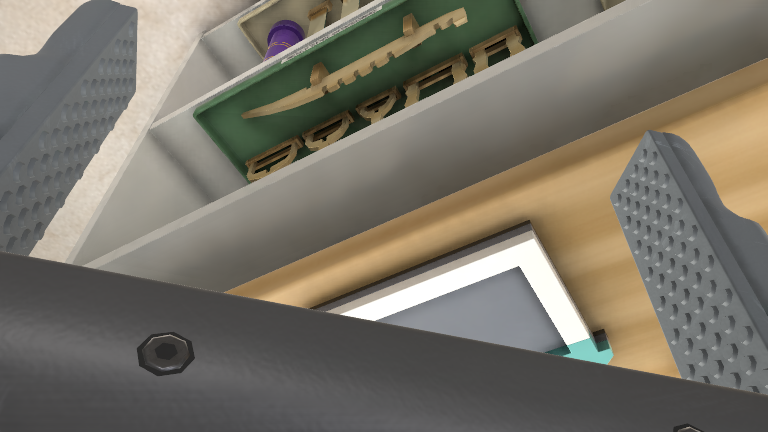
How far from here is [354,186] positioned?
589 millimetres

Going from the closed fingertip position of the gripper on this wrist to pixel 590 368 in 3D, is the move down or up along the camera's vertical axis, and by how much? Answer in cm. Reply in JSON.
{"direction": "down", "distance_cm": 3.9}

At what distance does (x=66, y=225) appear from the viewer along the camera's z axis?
4.712ft

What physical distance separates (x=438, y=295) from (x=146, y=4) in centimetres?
92.5

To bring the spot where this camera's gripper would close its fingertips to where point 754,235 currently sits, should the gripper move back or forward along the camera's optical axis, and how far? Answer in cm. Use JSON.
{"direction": "back", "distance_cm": 2.6}

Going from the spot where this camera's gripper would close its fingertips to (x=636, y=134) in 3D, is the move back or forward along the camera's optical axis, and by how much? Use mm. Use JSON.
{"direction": "forward", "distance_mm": 227}

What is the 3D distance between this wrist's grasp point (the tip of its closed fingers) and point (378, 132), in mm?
407

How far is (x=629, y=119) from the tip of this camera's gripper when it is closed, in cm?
27.9

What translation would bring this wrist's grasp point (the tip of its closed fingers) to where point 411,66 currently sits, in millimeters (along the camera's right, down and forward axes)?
(31, -159, 683)

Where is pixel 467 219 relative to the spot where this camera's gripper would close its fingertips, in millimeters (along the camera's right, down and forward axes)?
(48, 26, 261)

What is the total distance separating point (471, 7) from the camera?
787mm

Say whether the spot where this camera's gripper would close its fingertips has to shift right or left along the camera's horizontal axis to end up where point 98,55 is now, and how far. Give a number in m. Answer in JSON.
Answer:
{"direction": "left", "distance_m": 0.052}

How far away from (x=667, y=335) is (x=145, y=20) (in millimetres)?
1178

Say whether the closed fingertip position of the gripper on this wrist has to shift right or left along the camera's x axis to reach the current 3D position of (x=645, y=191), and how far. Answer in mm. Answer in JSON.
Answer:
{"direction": "right", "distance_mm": 54}

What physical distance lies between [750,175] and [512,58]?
20.2cm

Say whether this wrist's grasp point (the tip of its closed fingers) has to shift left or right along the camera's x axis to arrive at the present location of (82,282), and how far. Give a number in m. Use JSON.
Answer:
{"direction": "left", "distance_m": 0.030}

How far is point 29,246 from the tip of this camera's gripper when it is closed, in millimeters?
78

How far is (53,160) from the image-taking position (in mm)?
108

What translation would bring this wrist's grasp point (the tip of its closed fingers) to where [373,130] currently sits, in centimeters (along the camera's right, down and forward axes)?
(-1.1, -4.7, 41.0)

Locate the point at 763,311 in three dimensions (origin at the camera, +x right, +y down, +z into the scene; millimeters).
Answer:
(60, 15, 108)
